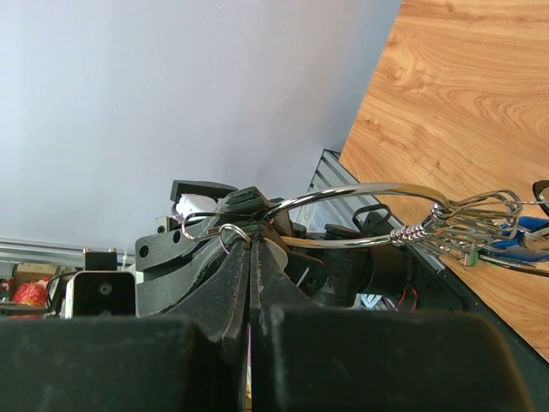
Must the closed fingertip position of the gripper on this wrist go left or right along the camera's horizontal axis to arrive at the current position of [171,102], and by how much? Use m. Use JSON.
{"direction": "left", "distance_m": 0.156}

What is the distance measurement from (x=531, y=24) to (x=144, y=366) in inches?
18.27

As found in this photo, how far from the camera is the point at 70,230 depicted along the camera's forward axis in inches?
26.16

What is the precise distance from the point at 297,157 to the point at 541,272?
0.453m

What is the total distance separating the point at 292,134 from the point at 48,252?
19.84 inches

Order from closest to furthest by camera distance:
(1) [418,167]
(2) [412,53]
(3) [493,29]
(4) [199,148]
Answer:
(3) [493,29] → (1) [418,167] → (2) [412,53] → (4) [199,148]

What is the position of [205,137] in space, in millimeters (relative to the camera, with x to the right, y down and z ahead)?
(-122, -120, 642)

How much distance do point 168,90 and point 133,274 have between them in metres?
0.412

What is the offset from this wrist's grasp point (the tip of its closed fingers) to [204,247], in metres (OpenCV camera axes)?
(-0.023, 0.005, 0.049)

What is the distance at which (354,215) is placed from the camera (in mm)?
567

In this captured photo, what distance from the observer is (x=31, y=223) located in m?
0.638

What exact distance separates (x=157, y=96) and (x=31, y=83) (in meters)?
0.186

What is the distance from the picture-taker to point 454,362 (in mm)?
32

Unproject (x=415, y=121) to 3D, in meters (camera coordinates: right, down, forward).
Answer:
(0.186, -0.112, 0.499)

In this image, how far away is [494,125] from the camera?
15.32 inches

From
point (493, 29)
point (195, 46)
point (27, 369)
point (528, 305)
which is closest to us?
point (27, 369)

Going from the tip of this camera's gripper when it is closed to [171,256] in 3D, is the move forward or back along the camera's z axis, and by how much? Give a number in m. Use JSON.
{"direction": "forward", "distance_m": 0.066}

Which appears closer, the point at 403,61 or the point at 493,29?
the point at 493,29

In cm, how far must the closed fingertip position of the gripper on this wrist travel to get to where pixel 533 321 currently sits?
30.8

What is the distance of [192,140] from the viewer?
0.638 m

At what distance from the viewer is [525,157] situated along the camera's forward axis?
1.164ft

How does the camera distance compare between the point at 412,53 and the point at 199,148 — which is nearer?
the point at 412,53

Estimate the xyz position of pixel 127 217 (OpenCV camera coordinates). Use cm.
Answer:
(-27.9, 2.2, 68.0)

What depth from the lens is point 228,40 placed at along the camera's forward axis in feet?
1.874

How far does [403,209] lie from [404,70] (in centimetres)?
20.1

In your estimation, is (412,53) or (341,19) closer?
(412,53)

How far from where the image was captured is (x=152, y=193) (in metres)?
0.669
